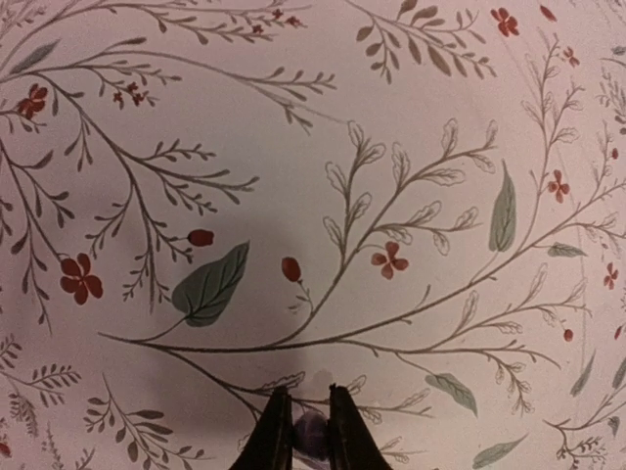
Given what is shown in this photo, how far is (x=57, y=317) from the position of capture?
0.098 m

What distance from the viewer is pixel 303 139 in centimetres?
10.7

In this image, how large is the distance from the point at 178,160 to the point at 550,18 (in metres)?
0.192

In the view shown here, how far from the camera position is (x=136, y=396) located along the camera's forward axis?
0.330 ft

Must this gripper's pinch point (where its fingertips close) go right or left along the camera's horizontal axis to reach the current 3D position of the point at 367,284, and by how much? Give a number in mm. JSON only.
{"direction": "right", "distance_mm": 19}

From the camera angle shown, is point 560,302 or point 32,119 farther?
point 560,302

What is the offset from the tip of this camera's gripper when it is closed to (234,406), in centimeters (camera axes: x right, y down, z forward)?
(-2.7, 1.0, 1.0)

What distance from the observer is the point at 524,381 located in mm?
115

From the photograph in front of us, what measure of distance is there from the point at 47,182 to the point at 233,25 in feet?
0.297

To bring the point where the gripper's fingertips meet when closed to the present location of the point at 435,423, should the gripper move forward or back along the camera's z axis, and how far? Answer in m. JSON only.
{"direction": "forward", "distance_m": 0.018}

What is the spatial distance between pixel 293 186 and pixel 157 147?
0.048m

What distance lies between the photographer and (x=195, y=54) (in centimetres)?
10.3

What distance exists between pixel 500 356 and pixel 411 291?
5.2 centimetres

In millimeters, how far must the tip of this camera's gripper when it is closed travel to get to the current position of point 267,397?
20

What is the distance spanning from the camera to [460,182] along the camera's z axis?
11.2 centimetres

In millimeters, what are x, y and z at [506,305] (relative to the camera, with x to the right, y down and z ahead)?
(77, 29, 114)

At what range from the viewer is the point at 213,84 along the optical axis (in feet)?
0.341

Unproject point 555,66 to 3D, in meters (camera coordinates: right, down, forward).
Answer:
(0.119, -0.080, 0.118)

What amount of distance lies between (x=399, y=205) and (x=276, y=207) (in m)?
0.041

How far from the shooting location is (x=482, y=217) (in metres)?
0.113

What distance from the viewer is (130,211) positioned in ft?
0.332

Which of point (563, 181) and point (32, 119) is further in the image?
point (563, 181)

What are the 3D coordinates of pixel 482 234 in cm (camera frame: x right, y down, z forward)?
(6.4, 0.1, 11.3)
